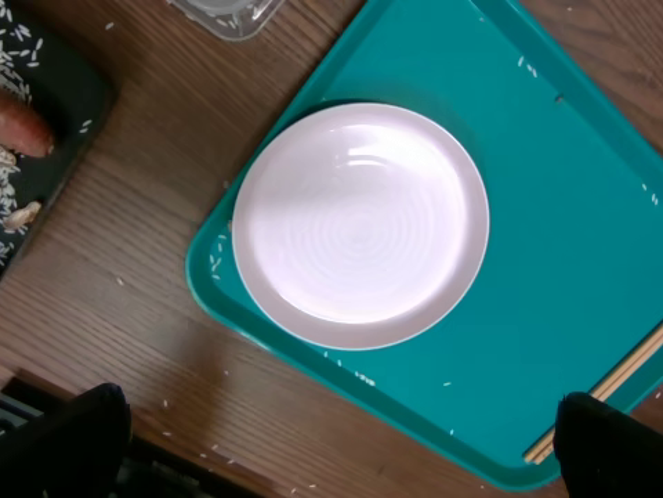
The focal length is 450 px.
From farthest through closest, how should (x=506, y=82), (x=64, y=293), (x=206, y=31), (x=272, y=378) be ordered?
(x=272, y=378)
(x=64, y=293)
(x=506, y=82)
(x=206, y=31)

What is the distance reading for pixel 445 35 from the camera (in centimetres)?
30.1

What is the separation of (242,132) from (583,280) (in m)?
0.30

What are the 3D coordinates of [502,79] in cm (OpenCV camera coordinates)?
(12.1, -12.0, 31.4)

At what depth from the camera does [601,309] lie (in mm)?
387

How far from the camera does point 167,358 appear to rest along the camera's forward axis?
366 millimetres

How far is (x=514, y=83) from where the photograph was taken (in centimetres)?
31.6

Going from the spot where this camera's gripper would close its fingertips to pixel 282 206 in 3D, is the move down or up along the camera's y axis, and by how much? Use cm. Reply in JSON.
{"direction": "up", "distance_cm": 6.5}

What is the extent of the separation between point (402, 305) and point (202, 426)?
0.20 meters

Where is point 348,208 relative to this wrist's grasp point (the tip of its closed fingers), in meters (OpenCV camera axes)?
(0.011, -0.064, 0.238)

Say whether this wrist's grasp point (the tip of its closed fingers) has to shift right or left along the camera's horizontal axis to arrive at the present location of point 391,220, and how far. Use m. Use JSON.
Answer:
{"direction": "right", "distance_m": 0.044}

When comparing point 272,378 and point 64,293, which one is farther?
point 272,378

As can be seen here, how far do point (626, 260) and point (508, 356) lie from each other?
0.422ft

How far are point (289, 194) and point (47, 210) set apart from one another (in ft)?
0.55

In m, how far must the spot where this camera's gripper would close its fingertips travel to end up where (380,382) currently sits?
0.31

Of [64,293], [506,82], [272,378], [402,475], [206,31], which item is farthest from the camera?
[402,475]

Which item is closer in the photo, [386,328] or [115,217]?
[115,217]

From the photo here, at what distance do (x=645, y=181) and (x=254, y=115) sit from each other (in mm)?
309

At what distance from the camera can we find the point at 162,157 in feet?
1.03

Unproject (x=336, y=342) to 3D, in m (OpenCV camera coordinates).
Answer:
(0.004, 0.074, 0.359)

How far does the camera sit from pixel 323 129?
1.014ft

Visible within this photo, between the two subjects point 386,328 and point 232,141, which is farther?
point 386,328

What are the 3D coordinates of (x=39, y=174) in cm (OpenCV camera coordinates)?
(-19.5, -4.9, 30.3)

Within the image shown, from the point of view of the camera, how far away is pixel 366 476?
1.410ft

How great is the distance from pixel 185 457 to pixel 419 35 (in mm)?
394

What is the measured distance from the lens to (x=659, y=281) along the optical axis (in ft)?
1.26

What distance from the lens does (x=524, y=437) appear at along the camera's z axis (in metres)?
0.43
